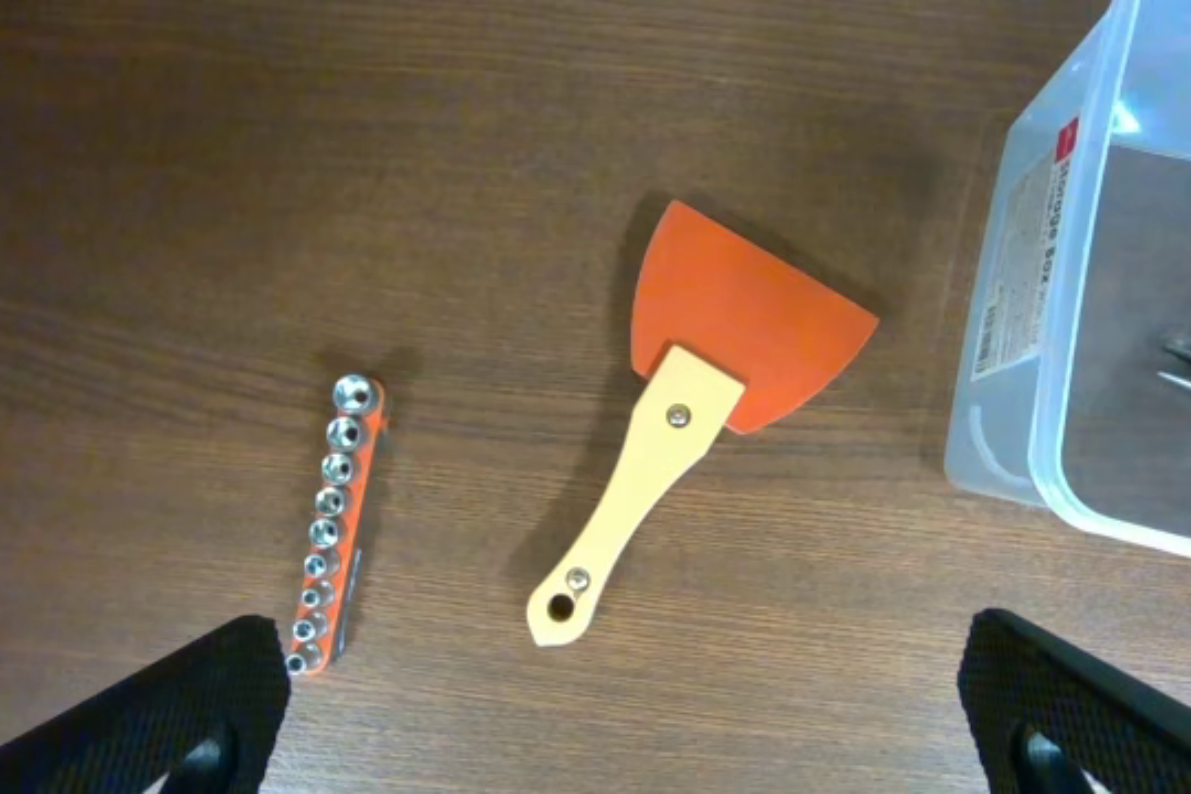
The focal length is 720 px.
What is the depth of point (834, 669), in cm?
28.6
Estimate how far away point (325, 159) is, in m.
0.320
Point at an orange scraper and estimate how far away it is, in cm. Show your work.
Location: (746, 334)
Edges: (547, 644), (777, 258)
Size in the image = √((777 - 547)² + (644 - 258)²) = 449 px
Actual size ≈ 17.9 cm
Distance from the camera = focal length × actual size / size in the image = 720 × 17.9 / 449 = 28.7 cm
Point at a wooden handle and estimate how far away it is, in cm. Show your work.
Location: (687, 400)
Edges: (538, 644), (709, 366)
Size in the image = √((709 - 538)² + (644 - 366)²) = 326 px
Actual size ≈ 12.8 cm
Distance from the camera = focal length × actual size / size in the image = 720 × 12.8 / 326 = 28.3 cm
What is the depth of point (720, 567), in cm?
29.2
